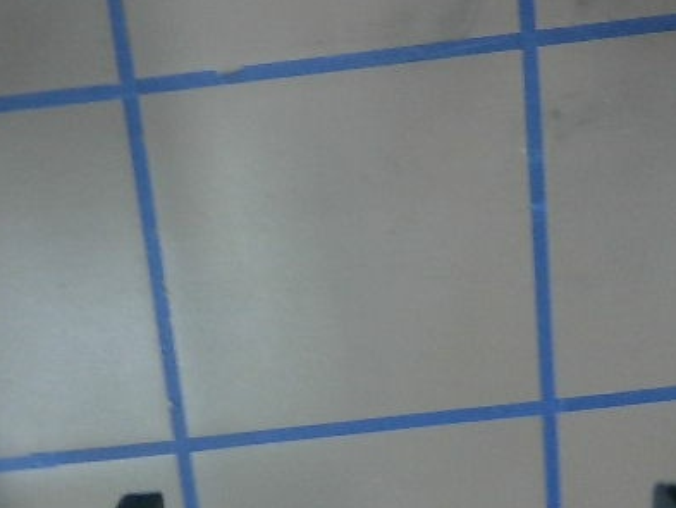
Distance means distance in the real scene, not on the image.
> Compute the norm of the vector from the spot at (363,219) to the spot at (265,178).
The real-world distance between the spot at (363,219) and the spot at (265,178) is approximately 67 mm.
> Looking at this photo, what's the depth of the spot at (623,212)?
From where the picture was taken, the spot at (623,212) is about 502 mm away.
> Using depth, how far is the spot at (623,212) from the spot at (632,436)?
Straight-line distance, the spot at (623,212) to the spot at (632,436): 153 mm.
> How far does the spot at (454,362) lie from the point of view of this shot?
The estimated depth of the spot at (454,362) from the camera is 527 mm.
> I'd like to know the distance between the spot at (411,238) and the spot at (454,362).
The segment joining the spot at (411,238) and the spot at (454,362) has a length of 88 mm.
